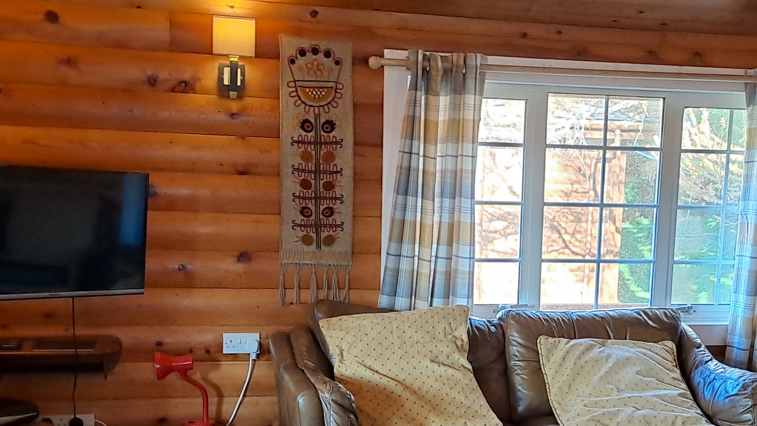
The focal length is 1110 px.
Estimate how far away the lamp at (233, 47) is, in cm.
416.0
